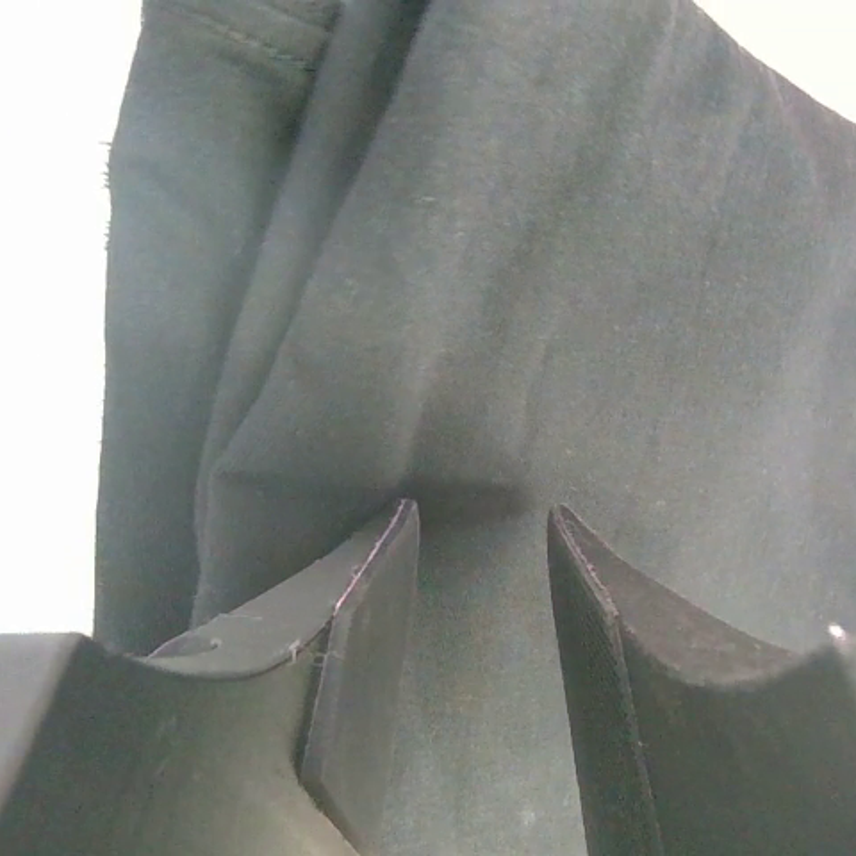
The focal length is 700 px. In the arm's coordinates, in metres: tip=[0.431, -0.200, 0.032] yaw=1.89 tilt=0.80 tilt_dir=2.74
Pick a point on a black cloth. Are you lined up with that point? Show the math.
Black cloth: at (498, 266)
Where the gripper would land, going straight down: (458, 508)
Error right in the picture ≈ 0.011 m
Error up in the picture ≈ 0.052 m
Picture right, in the arm's axes = (cos(yaw), sin(yaw)) = (cos(1.89), sin(1.89)) = (-0.314, 0.949)
Picture up, in the arm's axes = (-sin(yaw), cos(yaw)) = (-0.949, -0.314)
Move = error right × picture right + error up × picture up = 0.011 × (-0.314, 0.949) + 0.052 × (-0.949, -0.314) = (-0.053, -0.006) m
New position = tip + move = (0.431, -0.200) + (-0.053, -0.006) = (0.378, -0.206) m
Length of the move = √((-0.053)² + (-0.006)²) = 0.053 m
Lined up (within 0.02 m)? 0.053 ≥ 0.02, so no
